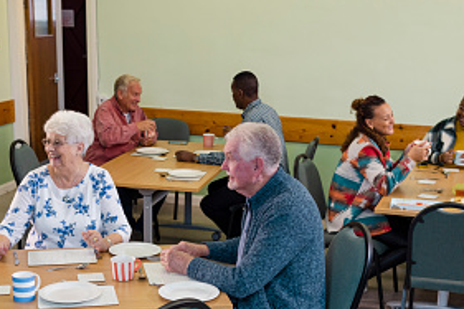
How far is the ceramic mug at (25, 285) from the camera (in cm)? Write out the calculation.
Edges: (25, 270), (25, 302)
Real span: about 11.0 cm
Apparent span = 302 - 270 = 32 px
Focal length: about 750 px
Distance = focal length * real span / apparent span = 750 * 11.0 / 32 = 257.8 cm
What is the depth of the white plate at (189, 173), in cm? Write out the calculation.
Edges: (168, 174), (205, 173)
Real span: about 24.7 cm
Apparent span = sqrt((205 - 168)^2 + (174 - 173)^2) = 37 px
Distance = focal length * real span / apparent span = 750 * 24.7 / 37 = 500.7 cm
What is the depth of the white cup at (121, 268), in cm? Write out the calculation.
Edges: (123, 255), (123, 281)
Real span: about 10.0 cm
Apparent span = 281 - 255 = 26 px
Distance = focal length * real span / apparent span = 750 * 10.0 / 26 = 288.5 cm
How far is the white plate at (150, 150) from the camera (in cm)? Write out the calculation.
Edges: (135, 152), (168, 150)
Real span: about 25.7 cm
Apparent span = sqrt((168 - 135)^2 + (152 - 150)^2) = 33 px
Distance = focal length * real span / apparent span = 750 * 25.7 / 33 = 584.1 cm
